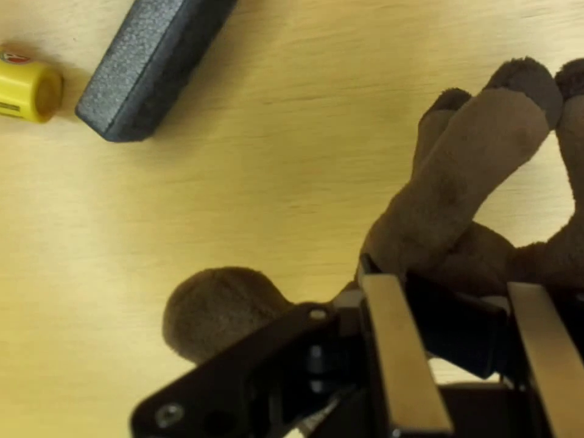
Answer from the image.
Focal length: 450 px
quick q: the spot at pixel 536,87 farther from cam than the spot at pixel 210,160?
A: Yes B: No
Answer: B
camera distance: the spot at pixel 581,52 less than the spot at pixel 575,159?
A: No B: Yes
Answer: A
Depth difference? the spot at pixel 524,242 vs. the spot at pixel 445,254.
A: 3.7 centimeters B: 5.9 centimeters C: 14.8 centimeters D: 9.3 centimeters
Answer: C
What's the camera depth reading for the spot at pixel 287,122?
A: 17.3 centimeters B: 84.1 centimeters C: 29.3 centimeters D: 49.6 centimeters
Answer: C
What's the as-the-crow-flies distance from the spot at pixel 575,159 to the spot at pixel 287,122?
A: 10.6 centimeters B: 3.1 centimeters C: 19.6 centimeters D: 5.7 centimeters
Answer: C
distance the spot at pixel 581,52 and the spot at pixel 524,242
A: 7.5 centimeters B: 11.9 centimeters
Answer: B
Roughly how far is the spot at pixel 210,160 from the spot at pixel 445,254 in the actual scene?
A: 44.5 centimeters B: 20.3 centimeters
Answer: B
